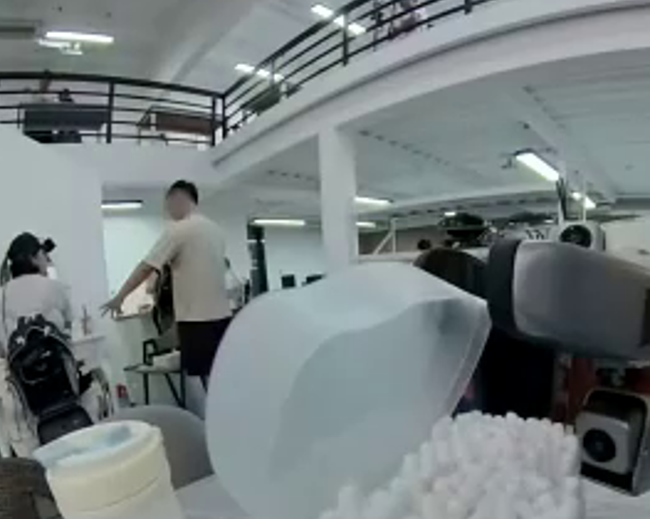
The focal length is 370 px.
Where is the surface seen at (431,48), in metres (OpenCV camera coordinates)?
(0.672, -1.601, 2.720)

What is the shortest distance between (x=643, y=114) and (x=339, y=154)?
289.8cm

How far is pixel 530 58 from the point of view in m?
2.222

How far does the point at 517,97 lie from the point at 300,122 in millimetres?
2086

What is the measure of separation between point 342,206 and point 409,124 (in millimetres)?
1293

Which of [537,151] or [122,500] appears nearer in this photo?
[122,500]

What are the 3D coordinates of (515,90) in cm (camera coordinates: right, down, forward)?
(143.5, -149.4, 288.2)

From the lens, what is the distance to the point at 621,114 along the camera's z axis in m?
2.951

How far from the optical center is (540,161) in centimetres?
375.2

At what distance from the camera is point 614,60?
190.1 cm

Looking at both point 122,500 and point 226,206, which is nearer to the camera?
point 122,500

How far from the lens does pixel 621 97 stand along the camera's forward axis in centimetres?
267.5

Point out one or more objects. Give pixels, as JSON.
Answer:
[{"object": "lid", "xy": [339, 396]}]

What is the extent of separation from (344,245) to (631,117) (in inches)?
120.39

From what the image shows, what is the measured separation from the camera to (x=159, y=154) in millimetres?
5001

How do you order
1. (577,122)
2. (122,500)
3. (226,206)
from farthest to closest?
(226,206)
(577,122)
(122,500)

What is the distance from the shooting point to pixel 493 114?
3.506 metres

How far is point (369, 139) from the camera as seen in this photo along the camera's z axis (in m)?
4.554
